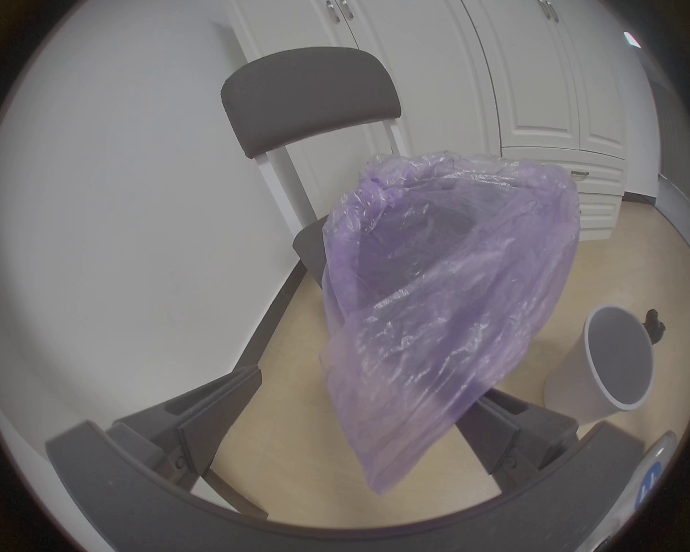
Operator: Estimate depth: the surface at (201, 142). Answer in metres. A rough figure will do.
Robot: approx. 0.50 metres
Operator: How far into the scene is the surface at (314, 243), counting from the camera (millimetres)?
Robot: approx. 295 millimetres
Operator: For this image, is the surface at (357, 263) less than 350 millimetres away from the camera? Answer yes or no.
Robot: yes
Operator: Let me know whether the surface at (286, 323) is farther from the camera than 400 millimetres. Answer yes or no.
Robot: yes
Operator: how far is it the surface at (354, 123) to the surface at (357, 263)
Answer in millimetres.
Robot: approx. 367 millimetres
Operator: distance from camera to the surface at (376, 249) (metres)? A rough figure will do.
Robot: approx. 0.18 metres
